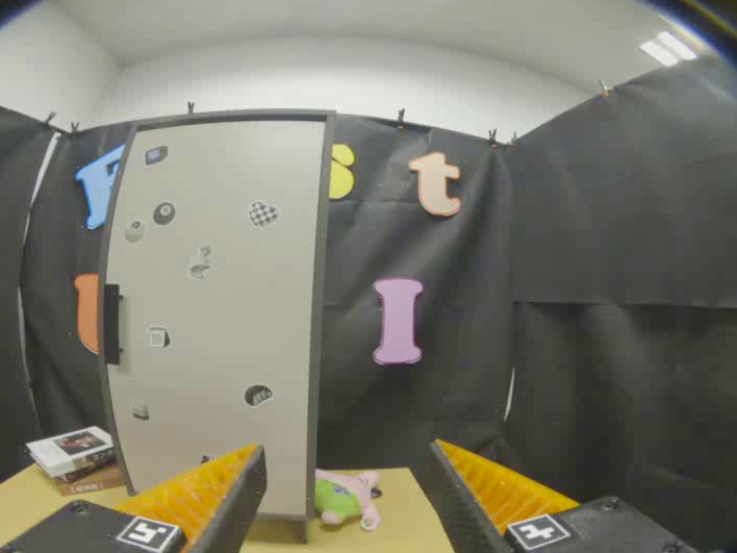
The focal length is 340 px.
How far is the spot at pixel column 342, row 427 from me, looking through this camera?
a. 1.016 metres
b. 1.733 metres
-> a
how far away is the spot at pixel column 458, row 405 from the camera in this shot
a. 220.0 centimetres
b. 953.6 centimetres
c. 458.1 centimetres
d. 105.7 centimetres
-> d
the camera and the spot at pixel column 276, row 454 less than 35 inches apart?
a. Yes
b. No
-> a
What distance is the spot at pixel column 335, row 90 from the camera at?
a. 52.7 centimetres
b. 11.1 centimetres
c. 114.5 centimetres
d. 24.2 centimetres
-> c
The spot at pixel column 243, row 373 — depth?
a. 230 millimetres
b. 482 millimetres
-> b
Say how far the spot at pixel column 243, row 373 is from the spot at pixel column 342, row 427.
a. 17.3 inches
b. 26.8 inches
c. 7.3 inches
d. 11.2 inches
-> b
